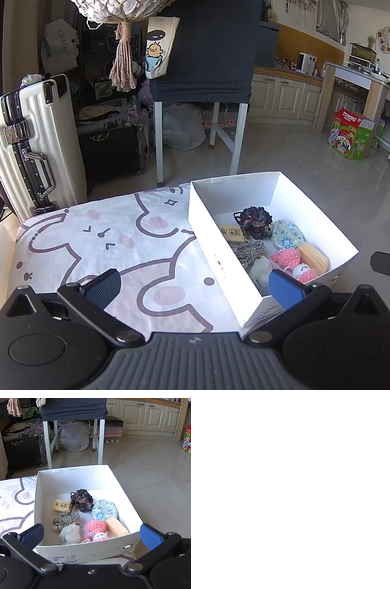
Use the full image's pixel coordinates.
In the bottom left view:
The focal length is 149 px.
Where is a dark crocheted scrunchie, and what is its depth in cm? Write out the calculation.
Position in the image: (81, 499)
Endpoints: (81, 488), (82, 512)
Size in pixels = sqrt((82 - 81)^2 + (512 - 488)^2) = 24 px
Physical size: about 8.2 cm
Depth = focal length * physical size / size in pixels = 149 * 8.2 / 24 = 50.9 cm
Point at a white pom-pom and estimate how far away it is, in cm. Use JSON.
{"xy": [71, 534], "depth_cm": 39.8}
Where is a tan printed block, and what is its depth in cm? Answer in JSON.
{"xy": [61, 506], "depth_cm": 49.8}
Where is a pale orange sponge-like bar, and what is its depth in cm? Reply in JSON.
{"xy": [116, 526], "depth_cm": 42.5}
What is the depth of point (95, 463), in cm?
113.2
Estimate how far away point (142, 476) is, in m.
1.009
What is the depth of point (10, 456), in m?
0.938
